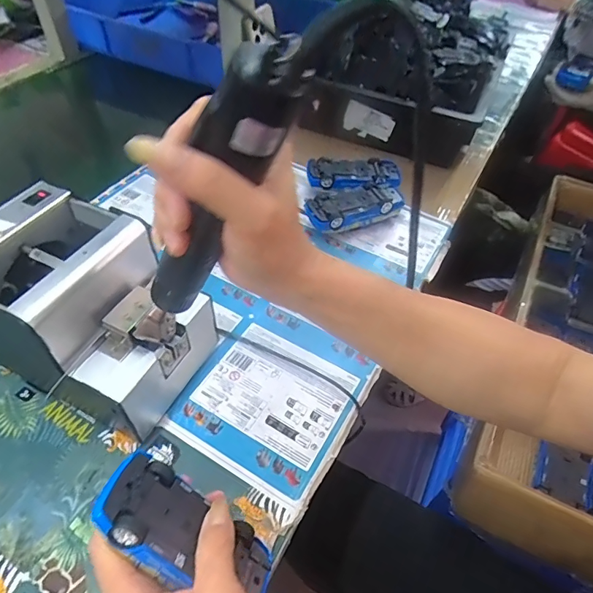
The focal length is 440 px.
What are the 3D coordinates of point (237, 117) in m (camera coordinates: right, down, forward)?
(-0.028, -0.084, 0.205)

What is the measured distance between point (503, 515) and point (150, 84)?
1.05 m

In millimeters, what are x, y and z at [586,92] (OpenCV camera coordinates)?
(431, -303, 646)

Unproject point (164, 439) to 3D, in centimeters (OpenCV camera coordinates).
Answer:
(-12.0, 13.0, 39.6)

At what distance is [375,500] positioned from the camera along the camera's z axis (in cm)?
55.5

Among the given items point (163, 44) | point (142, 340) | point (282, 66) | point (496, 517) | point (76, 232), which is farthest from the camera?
point (163, 44)

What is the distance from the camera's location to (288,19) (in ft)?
3.60

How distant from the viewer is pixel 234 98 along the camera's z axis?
0.20 m

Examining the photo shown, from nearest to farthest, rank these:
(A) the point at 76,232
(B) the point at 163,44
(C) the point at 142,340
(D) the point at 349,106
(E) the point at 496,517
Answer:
1. (C) the point at 142,340
2. (A) the point at 76,232
3. (E) the point at 496,517
4. (D) the point at 349,106
5. (B) the point at 163,44

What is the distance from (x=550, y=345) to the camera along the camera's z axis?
342 millimetres

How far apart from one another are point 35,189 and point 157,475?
0.907 ft

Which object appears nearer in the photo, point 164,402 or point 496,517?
point 164,402

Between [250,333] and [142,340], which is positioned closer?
[142,340]

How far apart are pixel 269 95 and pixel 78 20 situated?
986 millimetres

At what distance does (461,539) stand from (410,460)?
60.4cm

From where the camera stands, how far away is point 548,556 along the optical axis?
45.4cm

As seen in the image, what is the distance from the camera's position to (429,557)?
0.51m

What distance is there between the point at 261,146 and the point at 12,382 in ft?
1.23

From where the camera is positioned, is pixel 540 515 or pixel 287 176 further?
pixel 540 515

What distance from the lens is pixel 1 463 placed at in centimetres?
37.8

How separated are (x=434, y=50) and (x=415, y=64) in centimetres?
9.3

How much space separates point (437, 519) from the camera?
1.778 ft

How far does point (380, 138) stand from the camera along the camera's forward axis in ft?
2.35
